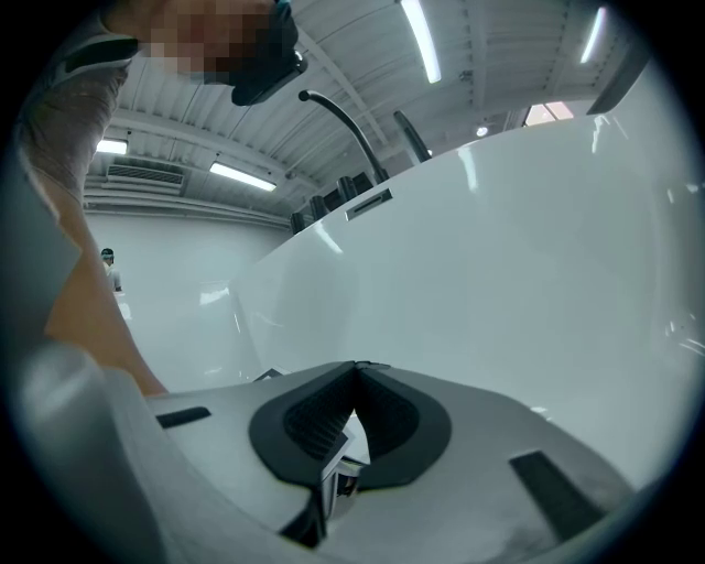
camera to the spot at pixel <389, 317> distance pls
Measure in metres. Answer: 0.313 metres.
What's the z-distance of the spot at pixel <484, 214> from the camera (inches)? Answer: 8.7 inches.
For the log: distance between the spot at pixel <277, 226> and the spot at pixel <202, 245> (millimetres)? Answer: 1949 millimetres.
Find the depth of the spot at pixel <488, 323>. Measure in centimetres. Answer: 21.9 centimetres.
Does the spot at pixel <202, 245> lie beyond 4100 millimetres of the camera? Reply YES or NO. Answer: NO.
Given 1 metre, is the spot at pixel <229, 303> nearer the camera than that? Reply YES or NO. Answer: YES.
